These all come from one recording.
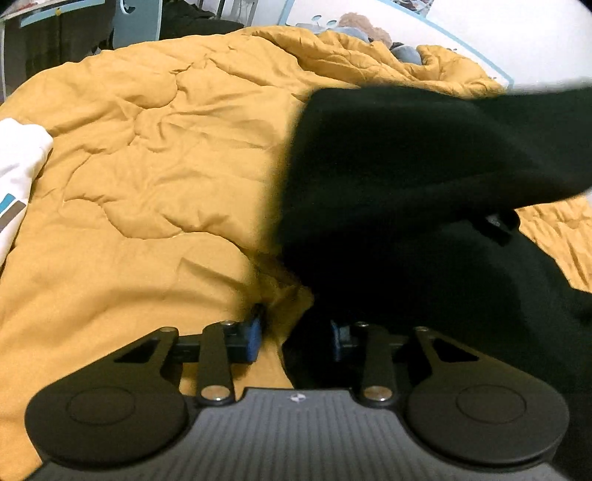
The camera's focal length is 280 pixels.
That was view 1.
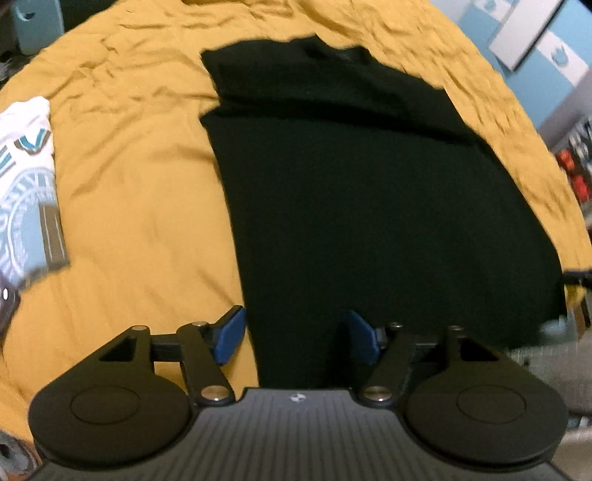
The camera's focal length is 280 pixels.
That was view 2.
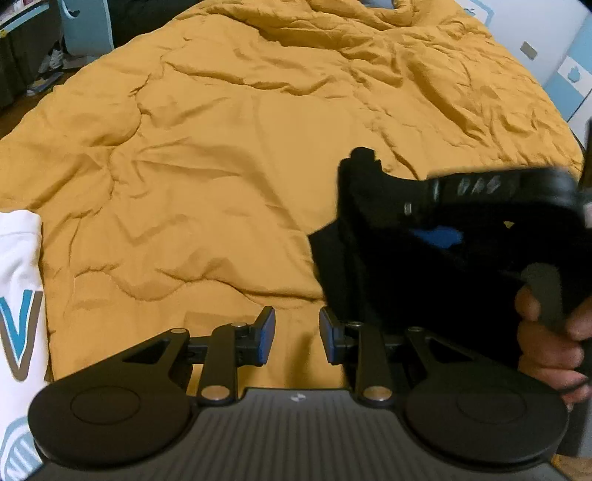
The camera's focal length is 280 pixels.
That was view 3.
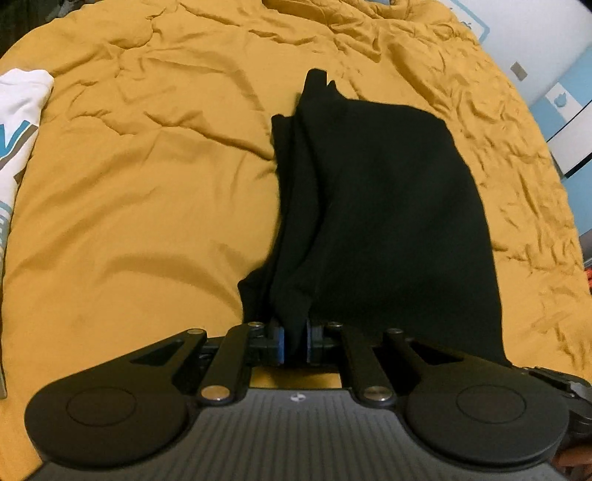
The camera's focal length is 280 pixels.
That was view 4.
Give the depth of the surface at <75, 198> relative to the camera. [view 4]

0.148 m

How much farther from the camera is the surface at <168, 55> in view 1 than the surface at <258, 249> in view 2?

0.118 m

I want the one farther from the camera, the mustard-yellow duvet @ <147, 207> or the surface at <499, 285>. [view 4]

the surface at <499, 285>

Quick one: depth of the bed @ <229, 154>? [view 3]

0.262 m

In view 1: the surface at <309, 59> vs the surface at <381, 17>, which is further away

the surface at <381, 17>

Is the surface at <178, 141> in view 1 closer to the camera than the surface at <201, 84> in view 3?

yep

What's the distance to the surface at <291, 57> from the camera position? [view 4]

0.365 m

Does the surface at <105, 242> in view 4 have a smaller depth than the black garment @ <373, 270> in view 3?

yep

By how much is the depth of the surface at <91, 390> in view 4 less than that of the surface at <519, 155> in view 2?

0.411 m

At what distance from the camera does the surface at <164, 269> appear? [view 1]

0.140 m

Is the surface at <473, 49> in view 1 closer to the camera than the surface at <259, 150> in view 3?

nope

